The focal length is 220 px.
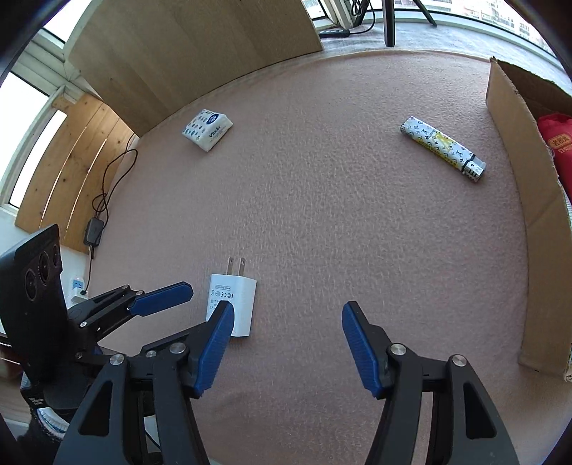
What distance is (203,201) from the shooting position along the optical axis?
243 millimetres

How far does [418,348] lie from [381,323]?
3.3cm

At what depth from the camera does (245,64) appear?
0.302 meters

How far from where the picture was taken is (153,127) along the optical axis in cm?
45.5

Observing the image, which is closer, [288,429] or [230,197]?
[288,429]

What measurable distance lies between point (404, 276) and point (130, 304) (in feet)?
0.708

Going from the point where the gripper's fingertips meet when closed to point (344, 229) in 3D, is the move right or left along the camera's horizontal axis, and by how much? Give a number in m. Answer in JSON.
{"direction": "right", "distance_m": 0.043}

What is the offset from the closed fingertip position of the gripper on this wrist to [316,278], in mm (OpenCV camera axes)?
(21, -14, 32)

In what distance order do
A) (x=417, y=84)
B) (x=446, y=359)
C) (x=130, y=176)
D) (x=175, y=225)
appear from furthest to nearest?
(x=130, y=176), (x=175, y=225), (x=417, y=84), (x=446, y=359)

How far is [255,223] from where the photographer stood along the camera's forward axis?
0.201 metres

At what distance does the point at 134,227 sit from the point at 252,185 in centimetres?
25.1

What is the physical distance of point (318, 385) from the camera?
0.137 metres

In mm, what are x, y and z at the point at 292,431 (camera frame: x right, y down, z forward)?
(5, 145, 130)

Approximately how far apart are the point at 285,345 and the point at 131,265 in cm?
28.6

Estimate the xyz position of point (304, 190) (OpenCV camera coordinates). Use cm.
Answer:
(1.5, -5.1, 18.8)

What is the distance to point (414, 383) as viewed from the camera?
0.053m

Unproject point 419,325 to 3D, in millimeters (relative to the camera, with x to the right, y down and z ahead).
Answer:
(88, 51, 121)

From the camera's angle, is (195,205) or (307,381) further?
(195,205)

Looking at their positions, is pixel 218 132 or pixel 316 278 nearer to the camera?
pixel 316 278

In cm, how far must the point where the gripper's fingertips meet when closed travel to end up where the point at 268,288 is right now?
5.0

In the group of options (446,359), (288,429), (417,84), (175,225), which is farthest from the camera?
(175,225)

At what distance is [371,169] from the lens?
166mm

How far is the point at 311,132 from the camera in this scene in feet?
0.672

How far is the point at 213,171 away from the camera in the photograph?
25.2 centimetres

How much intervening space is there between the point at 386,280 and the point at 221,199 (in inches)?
7.19

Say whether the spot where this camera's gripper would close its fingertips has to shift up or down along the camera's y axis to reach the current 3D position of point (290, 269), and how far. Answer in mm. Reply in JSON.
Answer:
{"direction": "up", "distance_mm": 20}

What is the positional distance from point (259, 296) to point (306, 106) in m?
0.217
